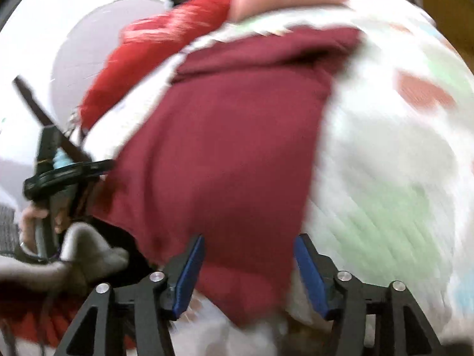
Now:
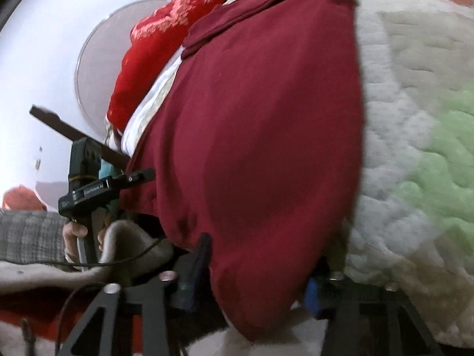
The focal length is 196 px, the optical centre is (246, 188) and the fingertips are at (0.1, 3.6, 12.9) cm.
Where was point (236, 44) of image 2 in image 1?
[227, 95]
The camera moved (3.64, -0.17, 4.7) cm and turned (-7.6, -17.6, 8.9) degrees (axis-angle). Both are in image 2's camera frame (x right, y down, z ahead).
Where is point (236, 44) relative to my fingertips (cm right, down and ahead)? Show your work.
In image 1: (227, 95)
Lens distortion: large, but it has little effect on this depth
Corrected for the turn = (227, 95) rotated by (7.6, 17.6, -8.9) degrees = (271, 60)
Disparity in x = 271 - 236 = 35 px
Pixels from centre = 271 - 246 = 25 px
Depth = (focal length * move right - pixels from centre * move ahead) / disparity = (196 * 3.64 - 25 * 4.7) / 35 = (713.44 - 117.5) / 35 = 595.94 / 35 = 17.0 cm
Right of the camera ≈ -1.0 cm
Down from the camera ≈ -15.4 cm
Offset = (right, down, depth) - fingertips = (-1.0, -15.4, 17.0) - (0.1, 3.6, 12.9) = (-1.1, -19.0, 4.1) cm
Would closing now pinch that exact spot? no
